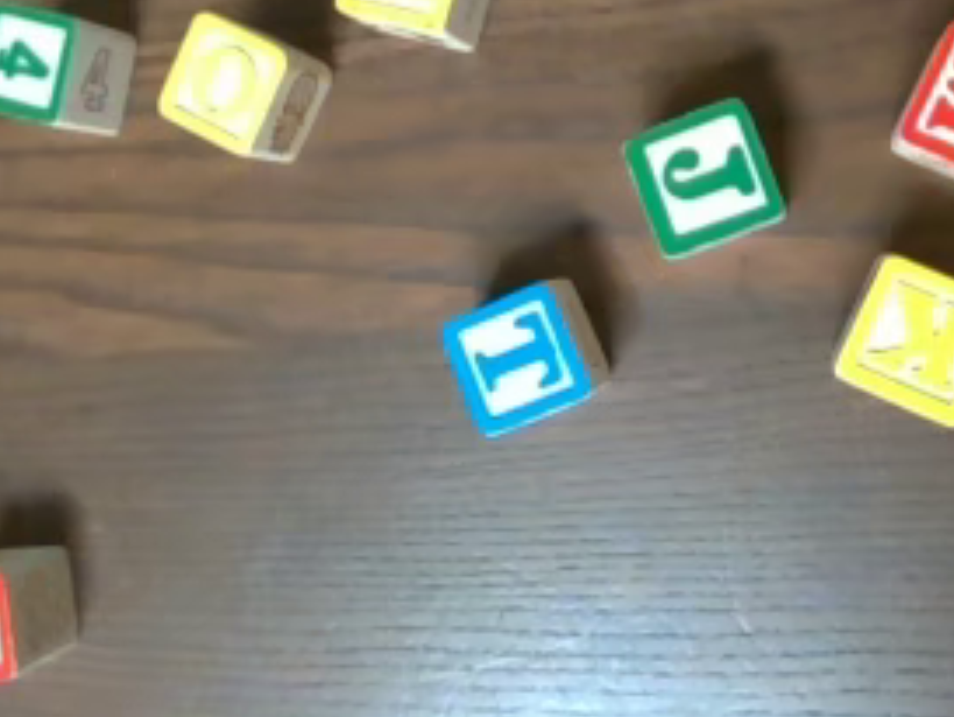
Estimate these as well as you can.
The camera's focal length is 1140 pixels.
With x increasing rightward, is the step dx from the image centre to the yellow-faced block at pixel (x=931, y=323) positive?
Yes
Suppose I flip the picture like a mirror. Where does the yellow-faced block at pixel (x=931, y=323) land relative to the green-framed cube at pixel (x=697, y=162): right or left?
Left
